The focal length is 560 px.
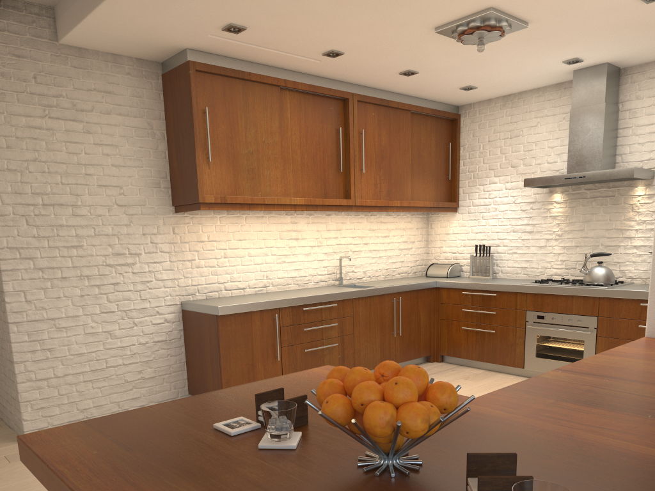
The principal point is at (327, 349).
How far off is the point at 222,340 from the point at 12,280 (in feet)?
5.01

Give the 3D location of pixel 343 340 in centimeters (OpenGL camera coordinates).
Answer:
(15, 9, -530)

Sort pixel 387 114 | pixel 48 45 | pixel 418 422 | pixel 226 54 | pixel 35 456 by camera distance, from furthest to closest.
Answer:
pixel 387 114
pixel 226 54
pixel 48 45
pixel 35 456
pixel 418 422

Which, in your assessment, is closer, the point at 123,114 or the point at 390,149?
the point at 123,114

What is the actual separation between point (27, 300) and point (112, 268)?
25.9 inches

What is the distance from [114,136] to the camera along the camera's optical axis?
167 inches

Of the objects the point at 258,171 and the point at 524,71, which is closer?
the point at 258,171

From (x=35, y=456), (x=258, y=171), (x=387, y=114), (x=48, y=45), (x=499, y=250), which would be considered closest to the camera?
(x=35, y=456)

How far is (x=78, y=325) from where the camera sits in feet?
14.0

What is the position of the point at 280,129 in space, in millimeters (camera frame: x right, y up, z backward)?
(-399, 1866, -4728)

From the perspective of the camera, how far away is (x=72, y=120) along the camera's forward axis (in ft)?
13.3

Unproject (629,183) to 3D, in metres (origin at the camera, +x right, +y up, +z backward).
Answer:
(2.74, 1.51, -5.05)

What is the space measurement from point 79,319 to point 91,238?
2.05 feet

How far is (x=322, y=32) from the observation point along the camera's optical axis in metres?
3.88

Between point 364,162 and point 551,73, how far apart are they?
1.85 metres

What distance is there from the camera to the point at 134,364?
459cm

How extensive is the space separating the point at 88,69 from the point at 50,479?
3.80 m

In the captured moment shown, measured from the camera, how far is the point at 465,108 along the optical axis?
619 cm

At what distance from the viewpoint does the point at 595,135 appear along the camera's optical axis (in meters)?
4.92

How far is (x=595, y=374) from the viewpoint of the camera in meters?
1.96

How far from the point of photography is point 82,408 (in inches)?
172

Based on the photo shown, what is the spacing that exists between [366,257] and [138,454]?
5.09 meters

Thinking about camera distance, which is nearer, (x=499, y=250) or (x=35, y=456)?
(x=35, y=456)
